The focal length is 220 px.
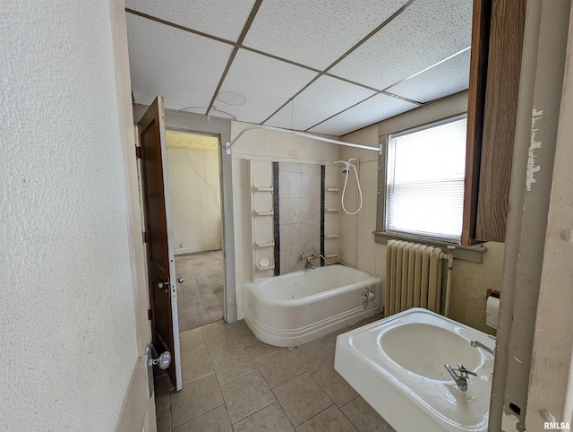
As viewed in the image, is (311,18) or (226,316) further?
(226,316)

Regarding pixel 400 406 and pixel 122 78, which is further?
pixel 400 406

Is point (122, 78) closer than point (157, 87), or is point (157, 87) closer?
point (122, 78)

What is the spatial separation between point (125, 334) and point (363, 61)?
5.78 ft

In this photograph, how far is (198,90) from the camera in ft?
5.61

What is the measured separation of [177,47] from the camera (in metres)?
1.23

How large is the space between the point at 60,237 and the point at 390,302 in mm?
2614

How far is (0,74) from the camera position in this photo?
0.78 ft

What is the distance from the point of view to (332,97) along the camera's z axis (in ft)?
6.04

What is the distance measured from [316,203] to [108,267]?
8.51 ft

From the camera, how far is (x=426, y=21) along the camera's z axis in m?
1.07

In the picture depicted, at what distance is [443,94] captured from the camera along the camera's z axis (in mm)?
1822

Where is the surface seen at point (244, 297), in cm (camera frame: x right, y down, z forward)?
(-49, 95, 255)

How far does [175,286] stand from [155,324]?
2.84 ft

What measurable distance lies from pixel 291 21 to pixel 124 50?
77cm

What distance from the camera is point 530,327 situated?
36 cm

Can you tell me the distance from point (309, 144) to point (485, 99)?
2.50m

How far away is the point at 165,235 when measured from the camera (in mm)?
1477

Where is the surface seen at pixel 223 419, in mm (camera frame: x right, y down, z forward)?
(-411, 1321, 1423)

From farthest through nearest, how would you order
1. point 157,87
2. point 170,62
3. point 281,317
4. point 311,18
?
point 281,317 → point 157,87 → point 170,62 → point 311,18

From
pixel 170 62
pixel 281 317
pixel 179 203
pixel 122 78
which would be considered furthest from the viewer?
pixel 179 203

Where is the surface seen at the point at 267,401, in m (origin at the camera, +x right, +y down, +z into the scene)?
(-0.14, 1.31, 1.54)

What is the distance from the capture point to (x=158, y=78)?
1.54 meters
